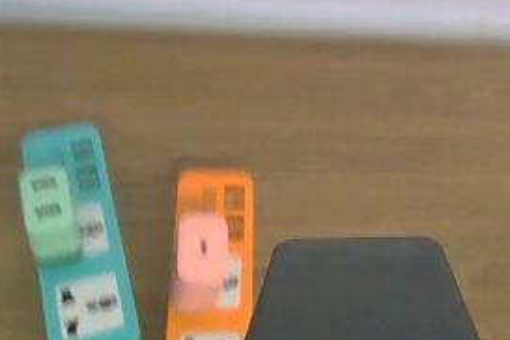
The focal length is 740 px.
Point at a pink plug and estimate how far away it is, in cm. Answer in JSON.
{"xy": [200, 255], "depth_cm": 40.3}
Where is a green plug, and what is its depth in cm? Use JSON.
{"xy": [47, 200], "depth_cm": 40.2}
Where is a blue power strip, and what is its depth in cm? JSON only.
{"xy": [88, 303], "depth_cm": 41.8}
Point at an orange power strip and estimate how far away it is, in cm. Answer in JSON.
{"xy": [221, 191], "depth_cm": 47.7}
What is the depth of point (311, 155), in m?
0.54
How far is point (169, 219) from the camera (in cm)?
49.2
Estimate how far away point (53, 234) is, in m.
0.40
